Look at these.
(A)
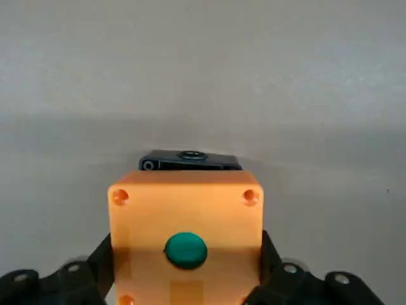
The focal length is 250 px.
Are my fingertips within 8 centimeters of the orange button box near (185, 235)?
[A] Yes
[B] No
A
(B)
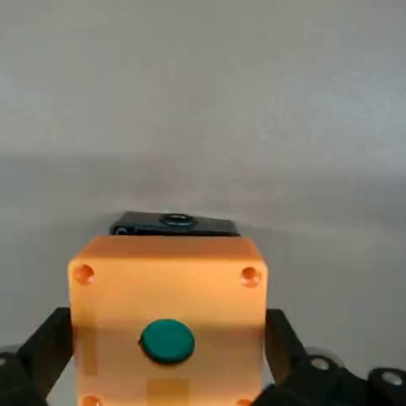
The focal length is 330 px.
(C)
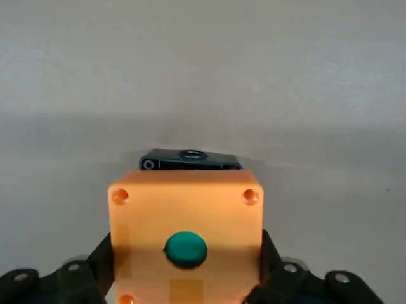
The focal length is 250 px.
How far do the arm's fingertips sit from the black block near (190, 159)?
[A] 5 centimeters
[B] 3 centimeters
A
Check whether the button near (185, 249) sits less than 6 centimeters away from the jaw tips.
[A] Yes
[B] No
A
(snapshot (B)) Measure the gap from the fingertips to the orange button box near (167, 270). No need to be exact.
4 centimeters
